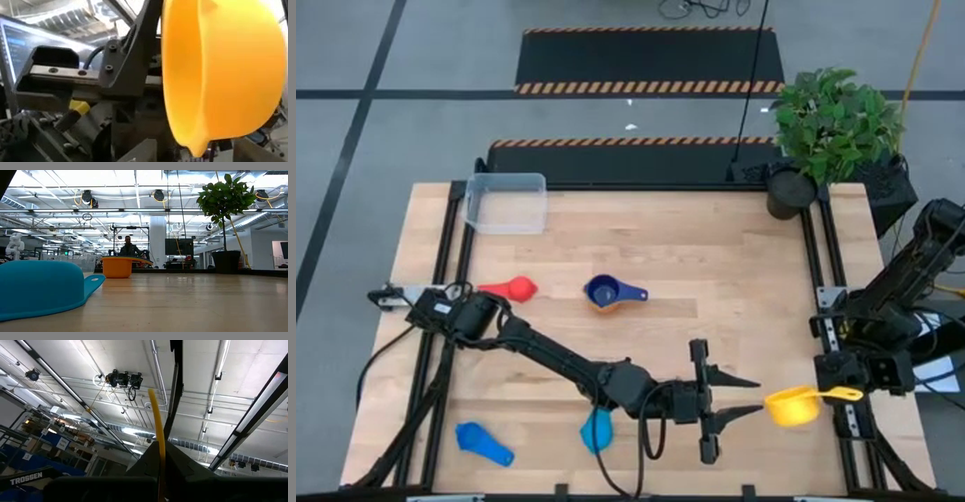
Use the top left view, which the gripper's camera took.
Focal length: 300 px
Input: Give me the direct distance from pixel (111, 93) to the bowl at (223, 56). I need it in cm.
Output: 9.5
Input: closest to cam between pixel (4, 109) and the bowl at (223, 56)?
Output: bowl at (223, 56)
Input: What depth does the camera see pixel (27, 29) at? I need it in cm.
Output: 92.2
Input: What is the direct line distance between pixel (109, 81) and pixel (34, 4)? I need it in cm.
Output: 446.3
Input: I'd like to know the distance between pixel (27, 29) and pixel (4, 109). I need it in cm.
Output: 25.1
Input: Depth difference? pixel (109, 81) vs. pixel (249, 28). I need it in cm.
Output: 7.7
